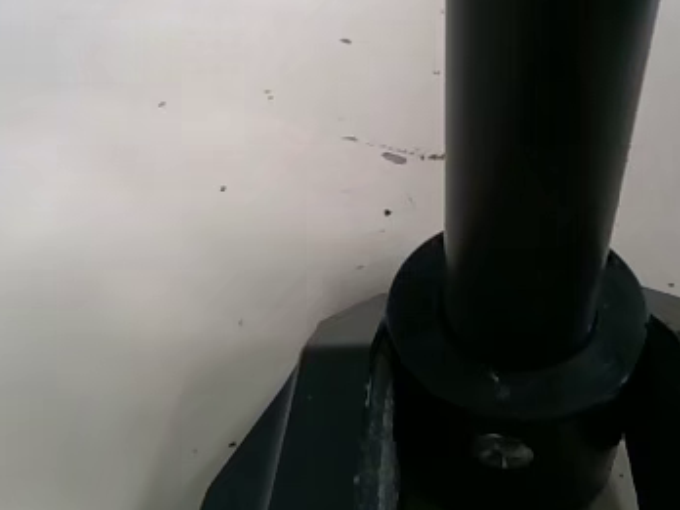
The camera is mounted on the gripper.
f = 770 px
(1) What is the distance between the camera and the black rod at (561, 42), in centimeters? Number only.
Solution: 5.4
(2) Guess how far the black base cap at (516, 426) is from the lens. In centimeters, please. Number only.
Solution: 7.0
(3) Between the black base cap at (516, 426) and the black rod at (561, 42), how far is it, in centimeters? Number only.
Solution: 3.5
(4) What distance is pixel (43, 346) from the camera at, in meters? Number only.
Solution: 0.114
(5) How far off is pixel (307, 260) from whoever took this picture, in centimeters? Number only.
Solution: 12.1
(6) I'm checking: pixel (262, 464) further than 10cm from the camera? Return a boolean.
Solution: False
